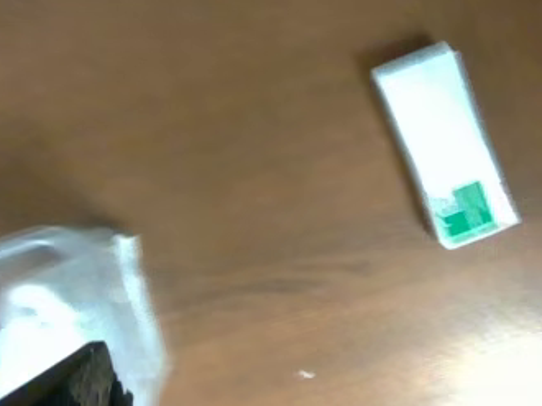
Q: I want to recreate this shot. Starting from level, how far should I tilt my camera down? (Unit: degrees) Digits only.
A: 85
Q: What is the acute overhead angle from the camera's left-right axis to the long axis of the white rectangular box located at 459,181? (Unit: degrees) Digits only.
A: 68
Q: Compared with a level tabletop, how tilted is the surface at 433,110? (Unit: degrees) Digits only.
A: 3
